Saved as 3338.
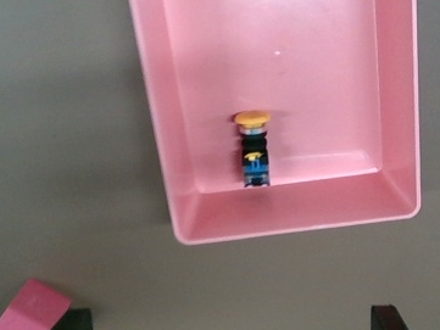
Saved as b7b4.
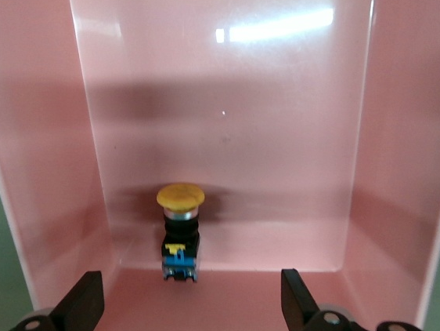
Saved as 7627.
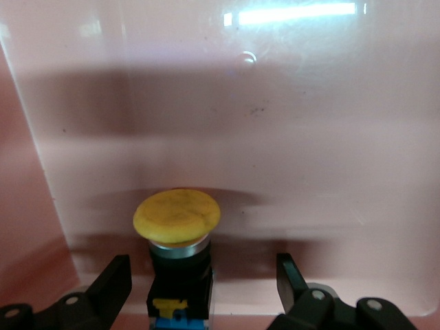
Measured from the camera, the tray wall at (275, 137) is 4.9 inches away.
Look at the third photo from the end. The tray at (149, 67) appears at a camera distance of 16.6 inches.
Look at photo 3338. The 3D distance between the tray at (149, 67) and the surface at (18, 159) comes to 9.2 inches.
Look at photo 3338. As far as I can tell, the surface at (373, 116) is 20.3 inches from the camera.
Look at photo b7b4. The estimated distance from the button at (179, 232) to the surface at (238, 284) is 3.1 inches.
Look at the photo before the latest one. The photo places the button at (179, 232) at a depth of 9.6 inches.
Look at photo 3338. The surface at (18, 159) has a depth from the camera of 22.1 inches.
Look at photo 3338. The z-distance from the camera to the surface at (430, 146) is 20.6 inches.
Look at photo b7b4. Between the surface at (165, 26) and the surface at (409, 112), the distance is 6.8 inches.
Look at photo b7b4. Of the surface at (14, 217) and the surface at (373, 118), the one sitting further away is the surface at (373, 118).
